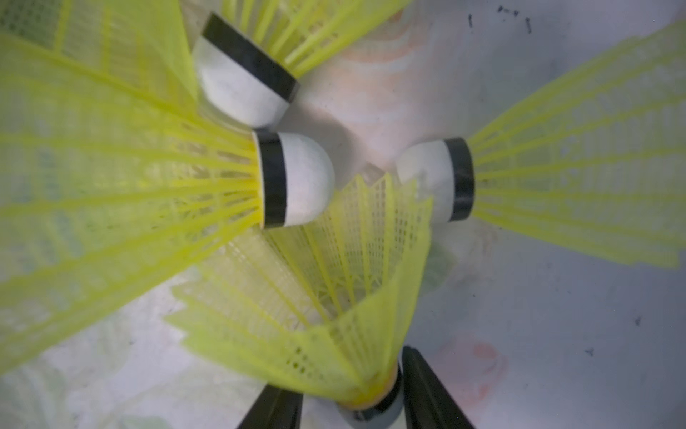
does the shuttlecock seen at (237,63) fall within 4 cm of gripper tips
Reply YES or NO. NO
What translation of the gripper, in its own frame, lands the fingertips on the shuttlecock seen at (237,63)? 3.0 cm to the left, 9.4 cm up, 1.2 cm forward
